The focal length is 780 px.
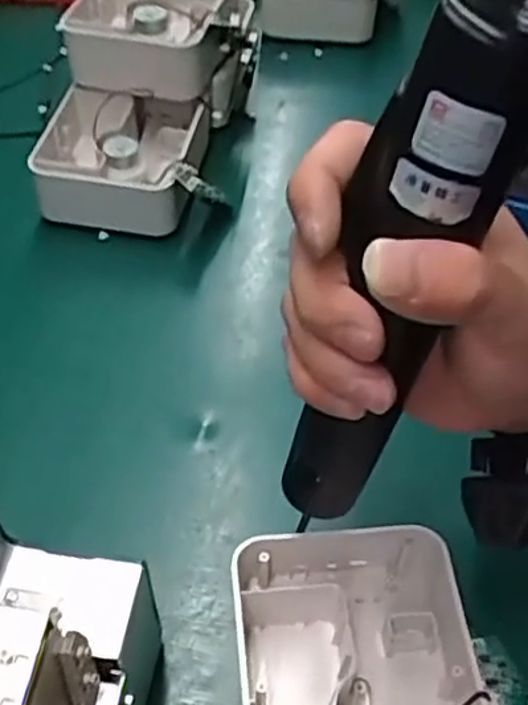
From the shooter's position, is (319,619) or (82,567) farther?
(319,619)

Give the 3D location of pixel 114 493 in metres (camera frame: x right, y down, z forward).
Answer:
(-0.084, 0.079, 0.428)

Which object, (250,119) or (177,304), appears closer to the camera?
(177,304)

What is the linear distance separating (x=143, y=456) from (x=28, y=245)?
0.615 feet

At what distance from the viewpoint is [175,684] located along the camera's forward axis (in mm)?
342

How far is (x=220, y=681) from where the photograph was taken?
0.341m

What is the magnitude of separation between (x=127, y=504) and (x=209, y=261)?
18.6 cm

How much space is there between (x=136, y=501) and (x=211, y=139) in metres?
0.313

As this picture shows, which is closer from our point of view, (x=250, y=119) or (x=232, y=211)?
(x=232, y=211)

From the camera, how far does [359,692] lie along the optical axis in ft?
1.075

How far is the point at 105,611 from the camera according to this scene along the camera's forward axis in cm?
28.2

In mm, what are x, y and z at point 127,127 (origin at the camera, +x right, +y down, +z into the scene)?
(-96, -156, 569)

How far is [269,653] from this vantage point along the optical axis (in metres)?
0.349

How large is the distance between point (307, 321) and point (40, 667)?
0.145 meters

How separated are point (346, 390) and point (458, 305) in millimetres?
53

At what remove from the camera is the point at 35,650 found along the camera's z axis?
250mm

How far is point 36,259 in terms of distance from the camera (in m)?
0.536

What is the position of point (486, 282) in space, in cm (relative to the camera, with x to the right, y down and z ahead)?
(6.0, -1.8, 21.6)

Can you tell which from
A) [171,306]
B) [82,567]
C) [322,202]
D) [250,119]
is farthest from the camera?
[250,119]

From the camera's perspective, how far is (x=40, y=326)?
0.518 meters

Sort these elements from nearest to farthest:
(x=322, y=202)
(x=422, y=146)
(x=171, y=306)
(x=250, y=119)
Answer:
(x=422, y=146) → (x=322, y=202) → (x=171, y=306) → (x=250, y=119)

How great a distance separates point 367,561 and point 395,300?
0.634 ft

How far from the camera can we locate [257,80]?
0.638m
